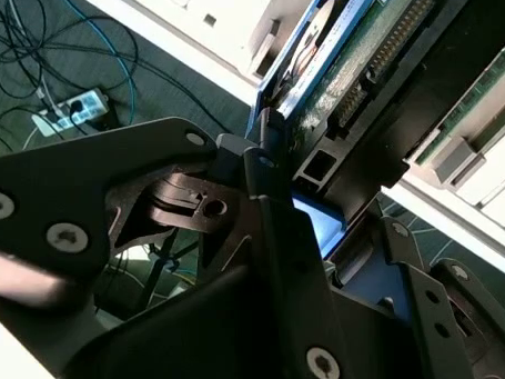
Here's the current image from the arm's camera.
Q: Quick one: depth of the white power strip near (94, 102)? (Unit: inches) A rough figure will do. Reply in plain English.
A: Roughly 50 in from the viewpoint.
